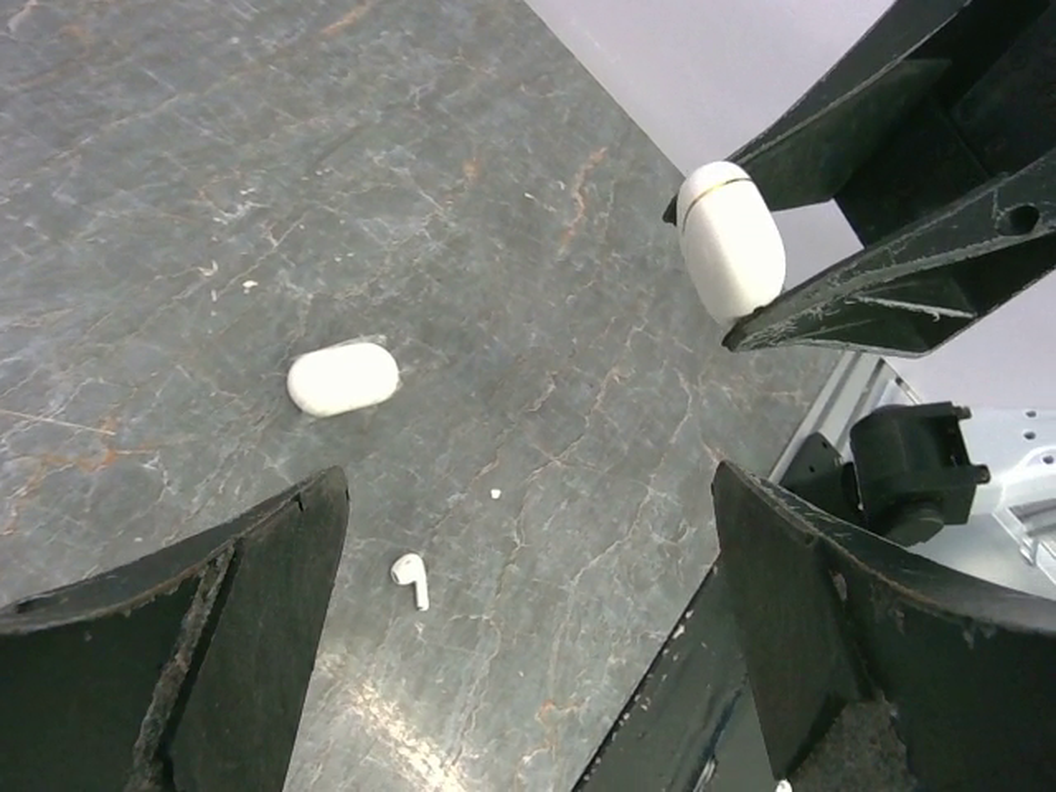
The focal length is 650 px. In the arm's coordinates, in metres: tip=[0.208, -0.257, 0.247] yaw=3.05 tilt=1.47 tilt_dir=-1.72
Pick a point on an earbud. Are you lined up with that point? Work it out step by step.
Earbud: pixel (408, 570)
Spot straight below the gripper: (323, 660)
Gap right in the picture ≈ 0.036 m
Gap up in the picture ≈ 0.049 m
Picture right, in the arm's axes = (cos(yaw), sin(yaw)) = (cos(3.05), sin(3.05)) = (-0.996, 0.091)
Picture up, in the arm's axes = (-sin(yaw), cos(yaw)) = (-0.091, -0.996)
Move = gap right * picture right + gap up * picture up = 0.036 * (-0.996, 0.091) + 0.049 * (-0.091, -0.996) = (-0.040, -0.046) m
New position = tip + move = (0.208, -0.257) + (-0.040, -0.046) = (0.168, -0.303) m
Distance to move = sqrt((-0.040)^2 + (-0.046)^2) = 0.061 m
Lined up (within 0.02 m)? 0.061 >= 0.02, so no
